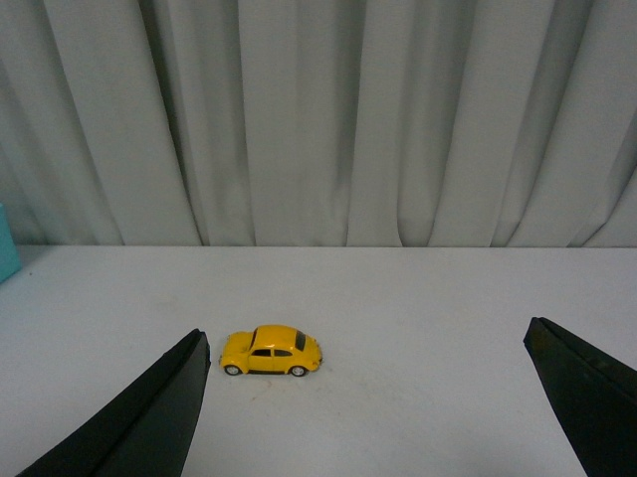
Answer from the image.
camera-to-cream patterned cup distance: not in frame
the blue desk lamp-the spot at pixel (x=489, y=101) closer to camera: not in this picture
